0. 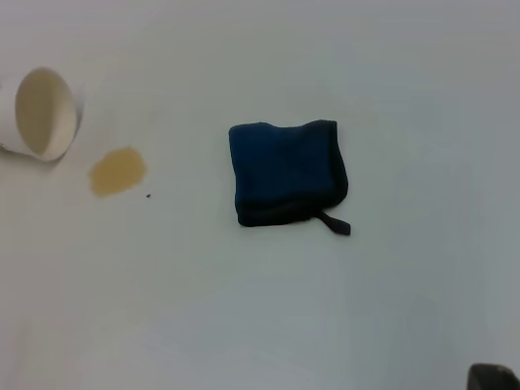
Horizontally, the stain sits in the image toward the left.
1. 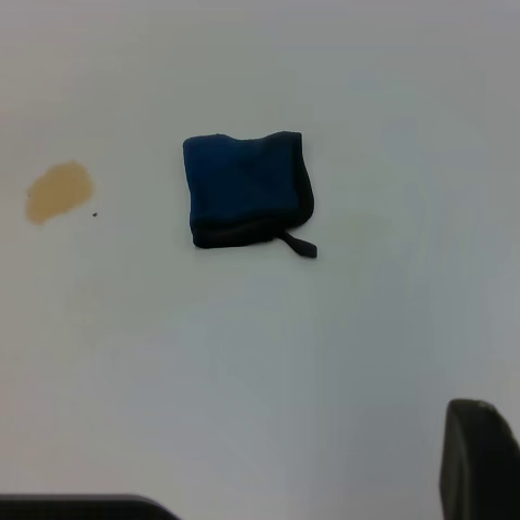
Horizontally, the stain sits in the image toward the left.
